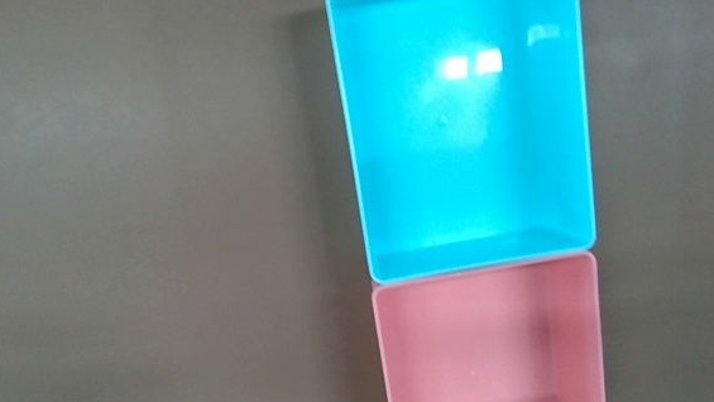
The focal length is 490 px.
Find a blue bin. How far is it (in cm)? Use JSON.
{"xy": [456, 43], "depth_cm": 57.3}
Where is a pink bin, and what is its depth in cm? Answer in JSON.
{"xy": [493, 350], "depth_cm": 63.9}
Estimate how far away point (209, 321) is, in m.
0.634
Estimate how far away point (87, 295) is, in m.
0.629
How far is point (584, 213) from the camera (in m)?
0.514
